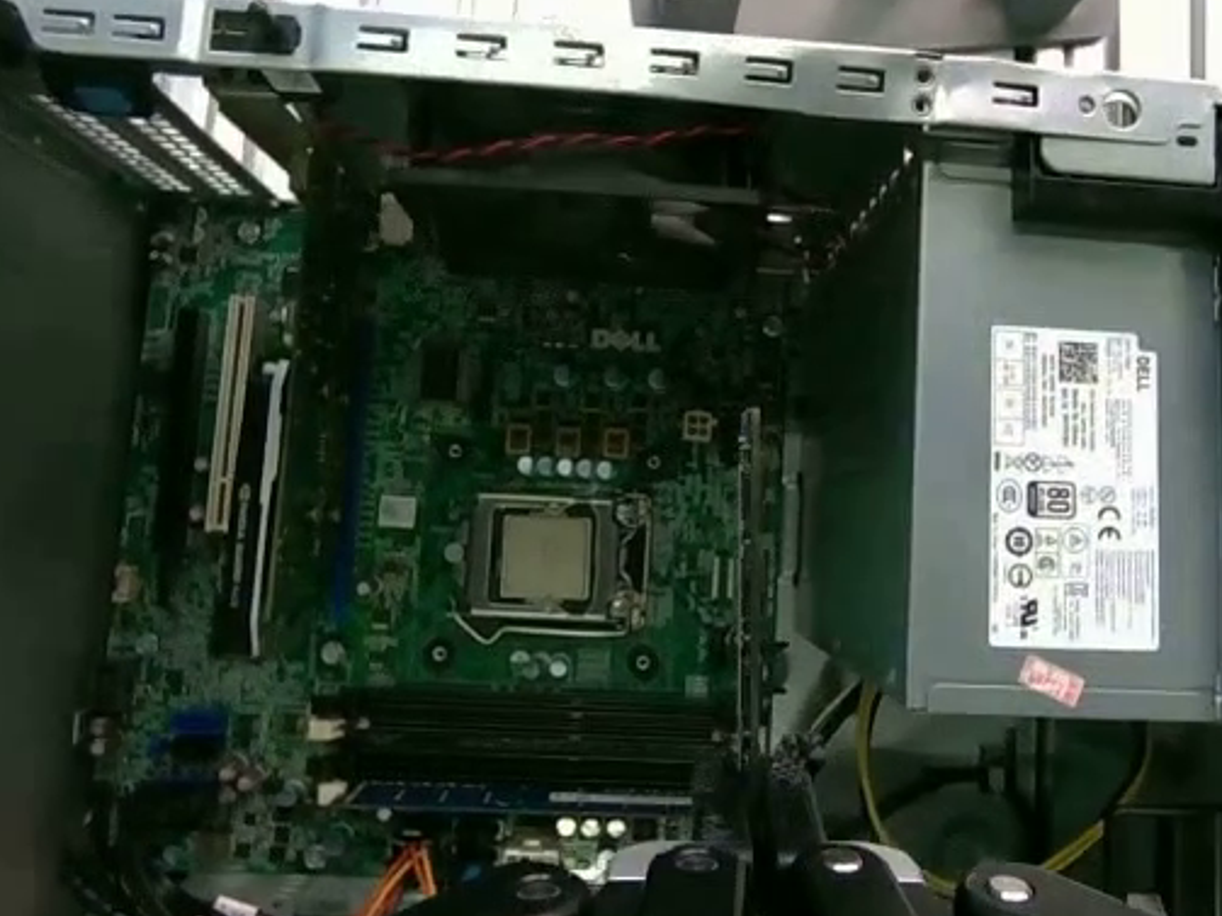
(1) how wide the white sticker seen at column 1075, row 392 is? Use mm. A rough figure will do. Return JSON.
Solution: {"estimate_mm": 41}
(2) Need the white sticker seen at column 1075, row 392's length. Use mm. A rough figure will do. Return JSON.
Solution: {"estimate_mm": 76}
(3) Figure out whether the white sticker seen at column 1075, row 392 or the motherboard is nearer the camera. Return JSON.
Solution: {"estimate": "white sticker"}
